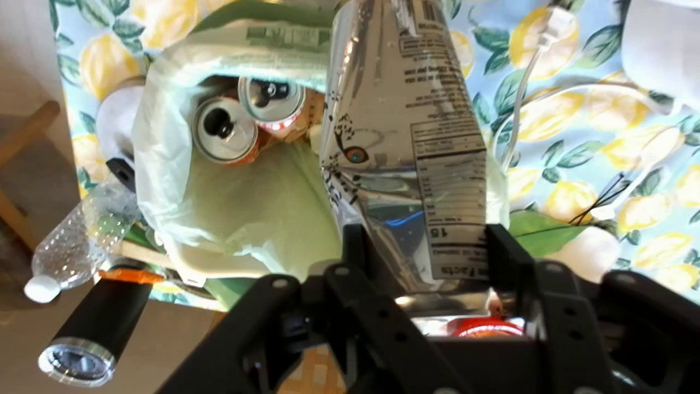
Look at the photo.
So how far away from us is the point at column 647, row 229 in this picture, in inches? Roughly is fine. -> 23in
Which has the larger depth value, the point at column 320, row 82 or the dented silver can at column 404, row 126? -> the point at column 320, row 82
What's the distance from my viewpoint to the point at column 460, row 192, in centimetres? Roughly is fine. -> 15cm
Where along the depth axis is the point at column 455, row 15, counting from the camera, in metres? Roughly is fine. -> 0.42m
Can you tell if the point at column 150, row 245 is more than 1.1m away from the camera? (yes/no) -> no
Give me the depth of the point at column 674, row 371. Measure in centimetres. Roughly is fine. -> 10cm
